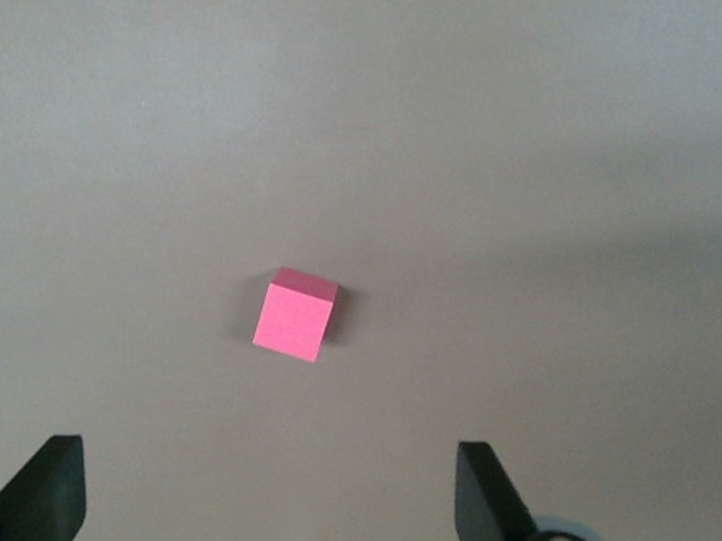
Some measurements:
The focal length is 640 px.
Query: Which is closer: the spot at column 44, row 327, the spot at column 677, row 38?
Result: spot at column 677, row 38
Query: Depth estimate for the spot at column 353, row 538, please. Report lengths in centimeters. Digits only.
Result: 69
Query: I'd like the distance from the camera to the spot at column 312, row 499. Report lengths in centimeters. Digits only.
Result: 68
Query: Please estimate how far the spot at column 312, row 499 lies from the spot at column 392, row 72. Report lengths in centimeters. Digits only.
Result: 44
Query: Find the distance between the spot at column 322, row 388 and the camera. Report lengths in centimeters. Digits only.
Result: 65
